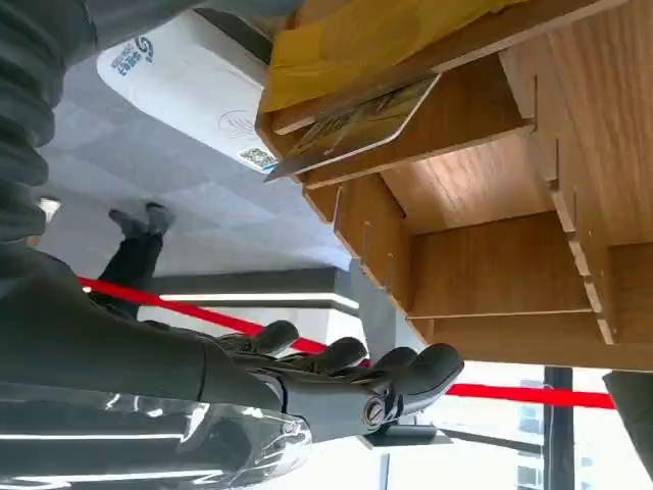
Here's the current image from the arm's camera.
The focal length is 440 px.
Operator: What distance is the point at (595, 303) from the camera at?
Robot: 7.2 inches
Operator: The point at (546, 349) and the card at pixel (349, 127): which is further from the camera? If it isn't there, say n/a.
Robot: the point at (546, 349)
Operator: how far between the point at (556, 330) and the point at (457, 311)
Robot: 2.0 inches
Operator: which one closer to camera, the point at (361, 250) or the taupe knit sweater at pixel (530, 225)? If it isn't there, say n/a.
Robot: n/a
